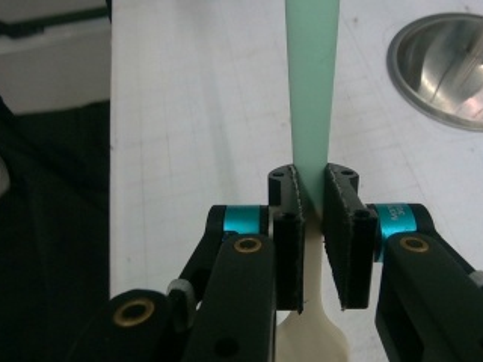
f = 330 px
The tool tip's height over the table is 0.130 m.
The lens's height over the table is 0.233 m.
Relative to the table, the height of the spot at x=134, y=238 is 0.000 m.
